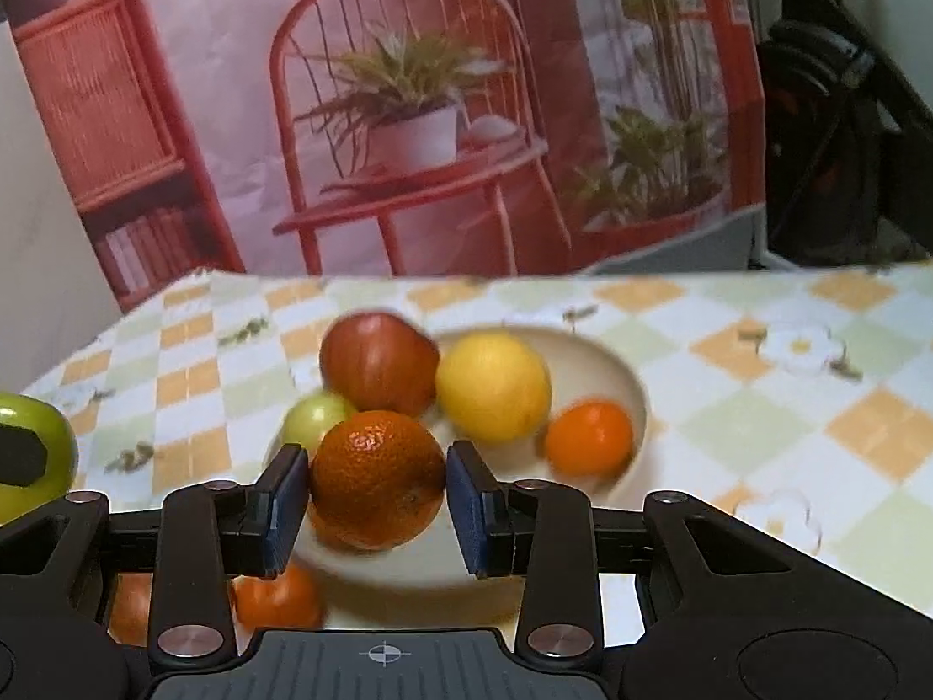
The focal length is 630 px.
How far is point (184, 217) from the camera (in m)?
0.920
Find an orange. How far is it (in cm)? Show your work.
Location: (375, 486)
Endpoints: (376, 410), (376, 549)
Span in pixels = 549 - 410 = 139 px
Real span ≈ 3.3 cm
Depth = focal length · real span / span in pixels = 630 · 3.3 / 139 = 15.0 cm
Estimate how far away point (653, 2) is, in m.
0.939
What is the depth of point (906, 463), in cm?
20.8
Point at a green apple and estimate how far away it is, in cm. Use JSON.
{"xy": [1, 501], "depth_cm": 18.0}
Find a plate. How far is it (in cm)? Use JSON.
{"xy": [417, 585], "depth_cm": 23.0}
